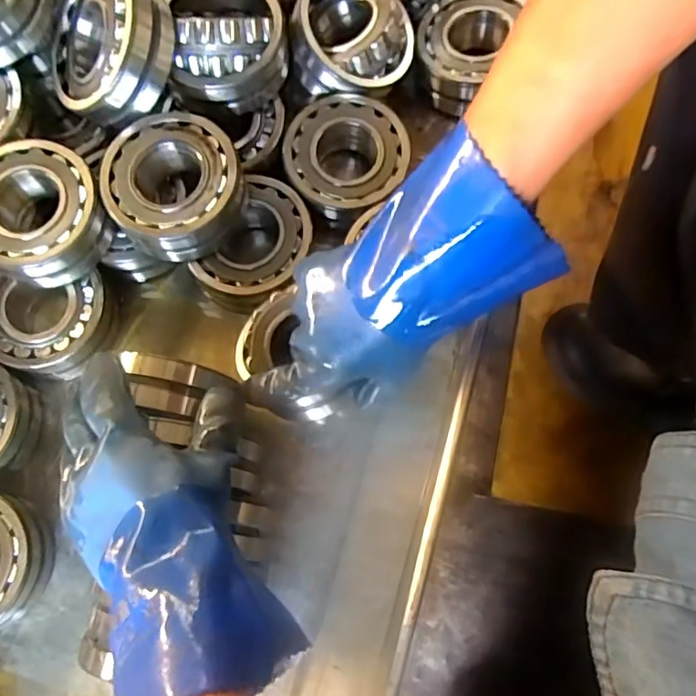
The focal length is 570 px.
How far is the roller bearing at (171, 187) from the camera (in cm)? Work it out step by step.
Endpoints: (173, 112), (173, 263)
Actual size ≈ 13.2 cm
Apparent size = 263 - 112 = 151 px
Distance = focal length · actual size / apparent size = 570 · 13.2 / 151 = 49.8 cm
